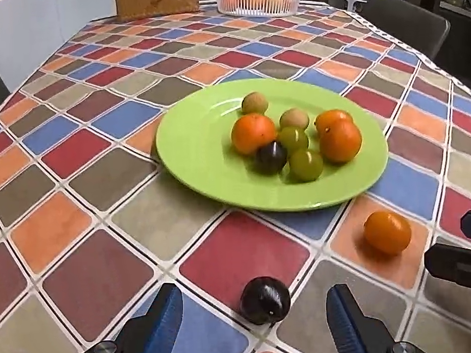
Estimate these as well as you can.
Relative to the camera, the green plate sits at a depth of 27 centimetres.
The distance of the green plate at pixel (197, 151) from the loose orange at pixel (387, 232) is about 17 centimetres.
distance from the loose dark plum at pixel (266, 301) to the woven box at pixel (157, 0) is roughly 91 centimetres
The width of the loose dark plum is 3 centimetres.
